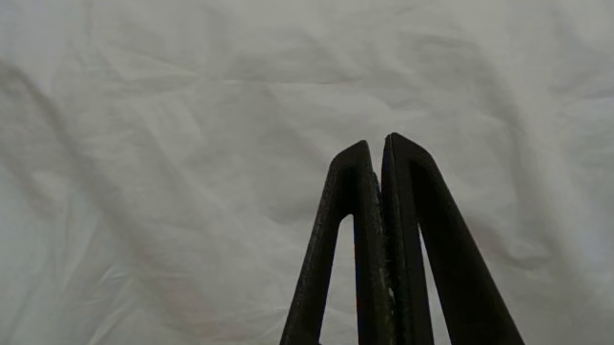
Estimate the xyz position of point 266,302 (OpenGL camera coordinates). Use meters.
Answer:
(-0.028, -0.091, -0.435)

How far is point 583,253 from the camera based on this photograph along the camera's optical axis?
405 millimetres

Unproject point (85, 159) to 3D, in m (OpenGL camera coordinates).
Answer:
(-0.156, 0.009, -0.446)

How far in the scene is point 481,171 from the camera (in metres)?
0.412

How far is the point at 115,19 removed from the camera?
44.2cm

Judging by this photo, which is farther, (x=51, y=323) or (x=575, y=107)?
(x=51, y=323)

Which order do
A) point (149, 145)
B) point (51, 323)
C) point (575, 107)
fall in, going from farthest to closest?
1. point (51, 323)
2. point (149, 145)
3. point (575, 107)

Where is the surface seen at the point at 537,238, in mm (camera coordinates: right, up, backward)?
(154, -44, -412)

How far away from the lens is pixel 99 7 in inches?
17.56

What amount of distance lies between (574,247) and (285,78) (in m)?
0.222

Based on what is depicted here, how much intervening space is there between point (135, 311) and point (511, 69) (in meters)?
0.329

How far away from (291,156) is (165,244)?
10.8cm

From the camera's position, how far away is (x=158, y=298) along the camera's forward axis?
0.466 meters

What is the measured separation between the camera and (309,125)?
1.382 ft

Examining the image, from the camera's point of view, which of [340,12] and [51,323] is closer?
[340,12]

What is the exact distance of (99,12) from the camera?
44.5cm

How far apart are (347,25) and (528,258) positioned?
20.0 cm

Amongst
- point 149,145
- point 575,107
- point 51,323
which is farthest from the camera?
point 51,323

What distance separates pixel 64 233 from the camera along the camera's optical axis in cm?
47.3

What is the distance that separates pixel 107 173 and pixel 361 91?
0.186 meters

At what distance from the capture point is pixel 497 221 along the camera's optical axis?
416 millimetres

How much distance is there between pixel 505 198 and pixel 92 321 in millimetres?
322
